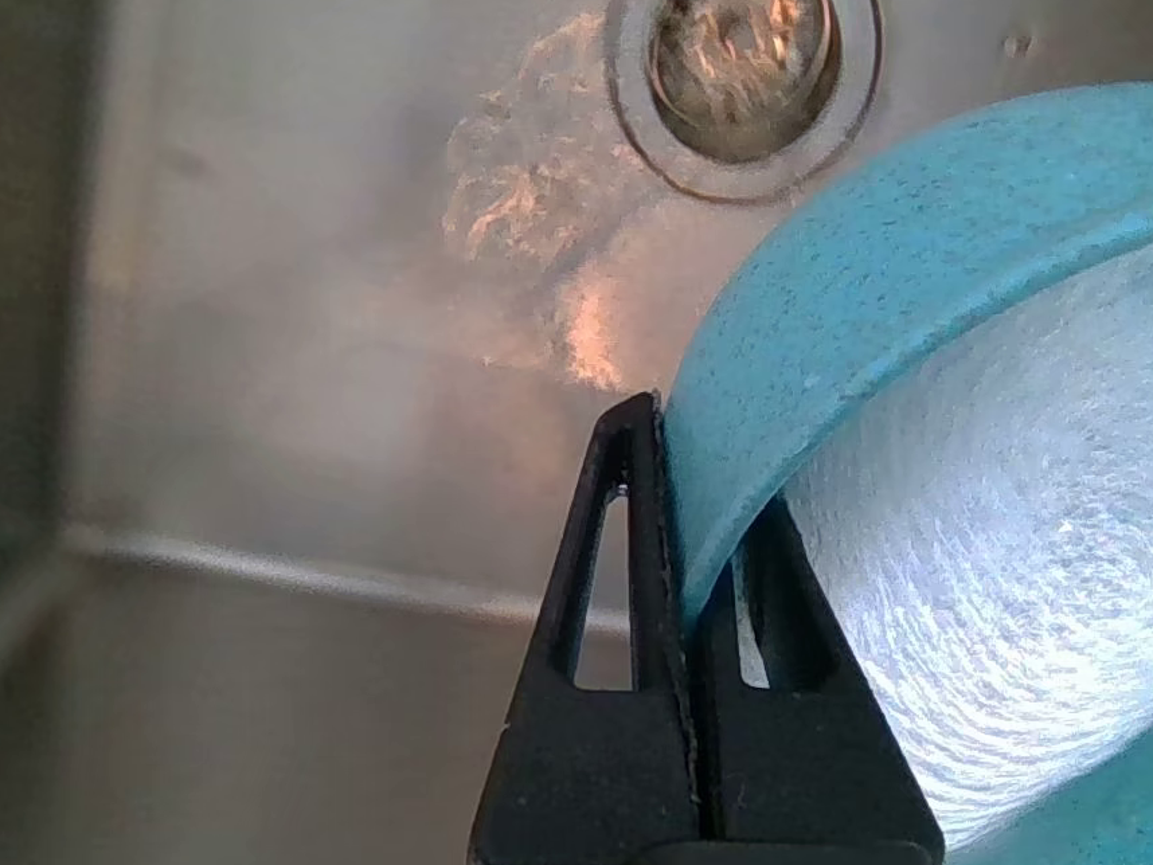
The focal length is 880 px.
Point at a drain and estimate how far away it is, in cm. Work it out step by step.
Location: (741, 47)
Edge pixels: (613, 85), (872, 85)
Span in the image = 872 - 613 = 259 px
Physical span ≈ 11.2 cm
Distance from the camera = focal length · physical span / span in the image = 880 · 11.2 / 259 = 38.1 cm
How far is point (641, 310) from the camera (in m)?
0.393
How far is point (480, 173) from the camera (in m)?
0.360
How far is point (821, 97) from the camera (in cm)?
37.2
